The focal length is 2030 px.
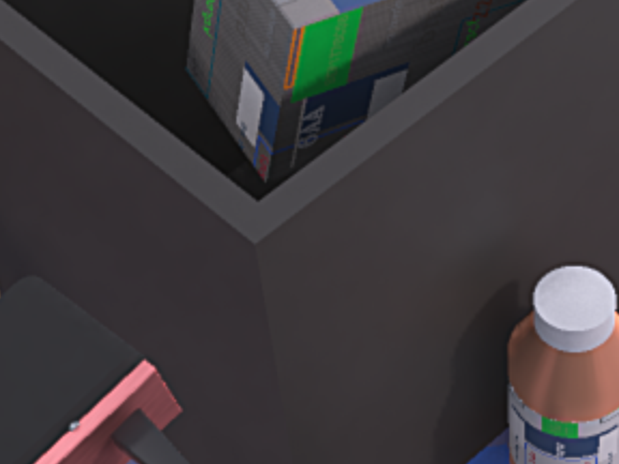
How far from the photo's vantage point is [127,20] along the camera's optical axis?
0.826 m

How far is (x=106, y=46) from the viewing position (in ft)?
2.708

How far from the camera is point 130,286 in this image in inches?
29.28

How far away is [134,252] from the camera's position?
71.7cm

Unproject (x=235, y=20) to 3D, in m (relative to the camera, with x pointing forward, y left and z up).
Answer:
(0.715, 0.026, 0.074)

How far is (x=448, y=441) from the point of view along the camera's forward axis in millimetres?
803

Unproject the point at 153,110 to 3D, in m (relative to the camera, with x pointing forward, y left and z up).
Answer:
(0.870, 0.066, 0.052)

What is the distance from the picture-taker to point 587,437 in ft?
2.513

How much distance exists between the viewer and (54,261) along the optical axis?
0.796 m

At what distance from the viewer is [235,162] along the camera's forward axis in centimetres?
93.4

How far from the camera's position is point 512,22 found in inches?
26.67
